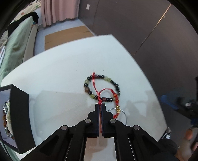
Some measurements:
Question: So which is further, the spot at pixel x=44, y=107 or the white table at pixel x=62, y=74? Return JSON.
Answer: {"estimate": "white table at pixel x=62, y=74"}

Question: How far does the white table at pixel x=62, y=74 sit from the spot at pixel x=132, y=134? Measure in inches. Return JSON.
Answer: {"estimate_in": 6.2}

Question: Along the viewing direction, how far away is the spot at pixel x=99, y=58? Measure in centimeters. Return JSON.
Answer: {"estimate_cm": 17.6}

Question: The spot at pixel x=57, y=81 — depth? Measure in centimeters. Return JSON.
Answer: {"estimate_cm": 13.8}

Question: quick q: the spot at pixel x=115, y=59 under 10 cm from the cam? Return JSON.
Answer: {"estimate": false}

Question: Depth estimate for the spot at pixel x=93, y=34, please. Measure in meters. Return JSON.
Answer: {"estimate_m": 0.890}

